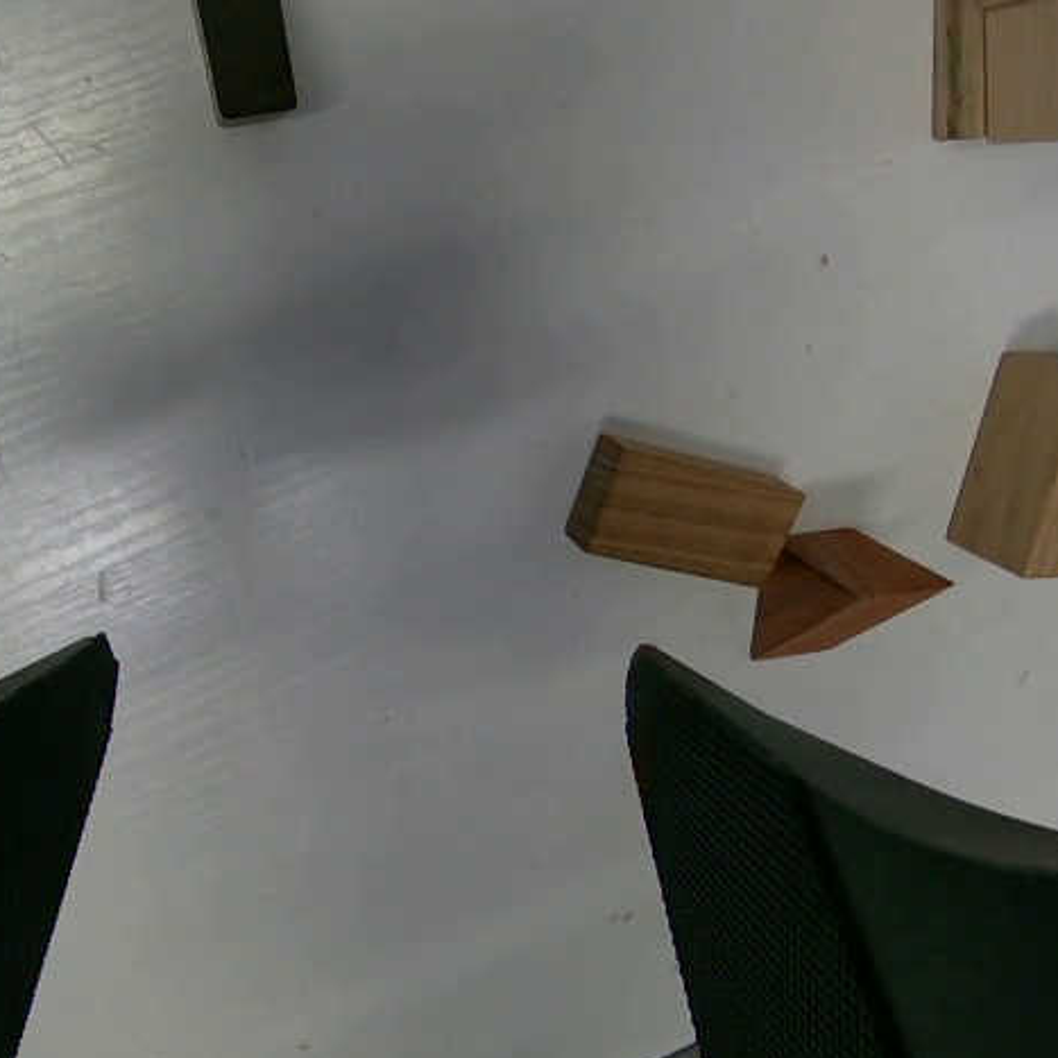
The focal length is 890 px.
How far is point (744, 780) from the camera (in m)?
0.096
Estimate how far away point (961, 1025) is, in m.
0.061
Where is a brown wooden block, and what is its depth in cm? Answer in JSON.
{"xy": [839, 583], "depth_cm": 23.3}
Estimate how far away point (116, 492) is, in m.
0.215
